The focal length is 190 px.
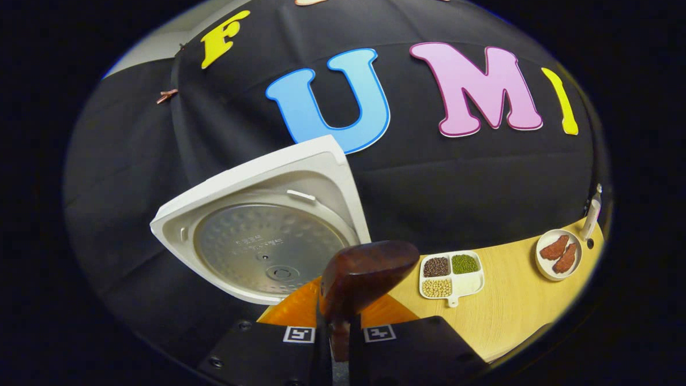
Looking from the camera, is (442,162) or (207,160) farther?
(207,160)

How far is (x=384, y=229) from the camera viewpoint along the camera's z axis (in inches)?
21.07

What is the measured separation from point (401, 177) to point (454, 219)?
220 millimetres

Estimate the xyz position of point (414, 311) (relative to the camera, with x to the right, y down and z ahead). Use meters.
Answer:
(0.157, 0.286, 0.295)

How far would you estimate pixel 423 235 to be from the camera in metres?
0.514

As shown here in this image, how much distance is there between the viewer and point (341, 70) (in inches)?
13.86

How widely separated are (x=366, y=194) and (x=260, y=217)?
38.2cm

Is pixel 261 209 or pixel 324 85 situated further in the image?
pixel 324 85

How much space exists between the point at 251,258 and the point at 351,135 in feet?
1.231

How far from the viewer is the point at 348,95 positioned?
386mm

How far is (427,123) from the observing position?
1.233ft

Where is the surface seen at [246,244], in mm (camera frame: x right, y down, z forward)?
(-93, 57, 154)

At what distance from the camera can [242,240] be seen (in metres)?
0.150

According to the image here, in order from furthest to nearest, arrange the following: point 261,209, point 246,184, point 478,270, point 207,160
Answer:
point 207,160 → point 478,270 → point 261,209 → point 246,184

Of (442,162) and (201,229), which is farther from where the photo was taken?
(442,162)

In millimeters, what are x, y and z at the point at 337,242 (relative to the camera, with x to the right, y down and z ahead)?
(-5, 52, 166)

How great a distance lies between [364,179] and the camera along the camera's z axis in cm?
47.9

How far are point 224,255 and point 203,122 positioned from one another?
53.8 centimetres

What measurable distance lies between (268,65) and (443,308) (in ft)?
2.579

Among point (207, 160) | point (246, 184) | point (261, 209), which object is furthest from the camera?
point (207, 160)

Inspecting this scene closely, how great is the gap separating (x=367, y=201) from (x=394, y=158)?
155 mm

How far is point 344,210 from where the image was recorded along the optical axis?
145mm

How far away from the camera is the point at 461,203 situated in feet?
1.432
